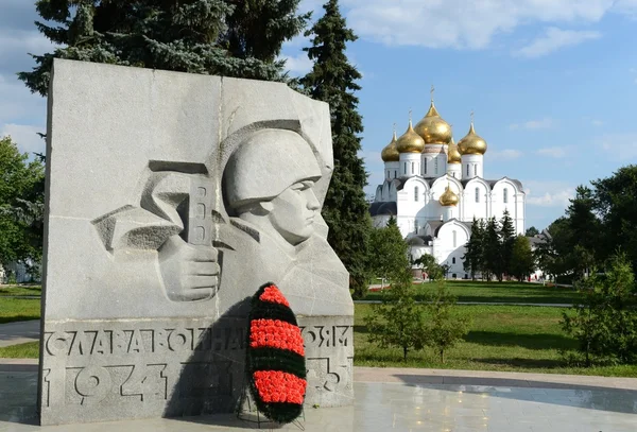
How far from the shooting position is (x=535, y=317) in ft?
83.6

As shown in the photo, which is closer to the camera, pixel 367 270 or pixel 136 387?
pixel 136 387

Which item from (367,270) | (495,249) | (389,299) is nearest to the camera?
(389,299)

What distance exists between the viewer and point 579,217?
44375mm

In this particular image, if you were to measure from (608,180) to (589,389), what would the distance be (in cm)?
3581

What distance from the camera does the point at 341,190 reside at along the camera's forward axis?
25.2 metres

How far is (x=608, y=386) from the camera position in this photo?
1014 cm

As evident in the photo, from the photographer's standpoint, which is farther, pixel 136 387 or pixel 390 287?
pixel 390 287

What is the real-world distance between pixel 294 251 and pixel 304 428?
2057 mm

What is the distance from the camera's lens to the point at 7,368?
35.7 ft

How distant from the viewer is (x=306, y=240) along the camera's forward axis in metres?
8.44

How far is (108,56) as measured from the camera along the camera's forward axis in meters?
14.2

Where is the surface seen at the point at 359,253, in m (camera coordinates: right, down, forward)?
(1.45, 1.32, 26.14)

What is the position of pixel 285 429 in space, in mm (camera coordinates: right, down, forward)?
(-324, 2066, 7137)

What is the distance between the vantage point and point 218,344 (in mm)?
7797

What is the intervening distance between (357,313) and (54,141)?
758 inches

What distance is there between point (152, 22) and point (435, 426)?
1049 cm

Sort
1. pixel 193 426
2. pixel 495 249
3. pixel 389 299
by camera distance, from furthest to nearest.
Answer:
pixel 495 249, pixel 389 299, pixel 193 426

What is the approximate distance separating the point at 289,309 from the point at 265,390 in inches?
37.3

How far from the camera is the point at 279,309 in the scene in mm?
7508

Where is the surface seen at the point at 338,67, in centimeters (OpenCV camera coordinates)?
(67, -504, 2498)

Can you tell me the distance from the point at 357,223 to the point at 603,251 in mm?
13734

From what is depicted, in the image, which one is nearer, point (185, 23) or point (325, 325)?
point (325, 325)
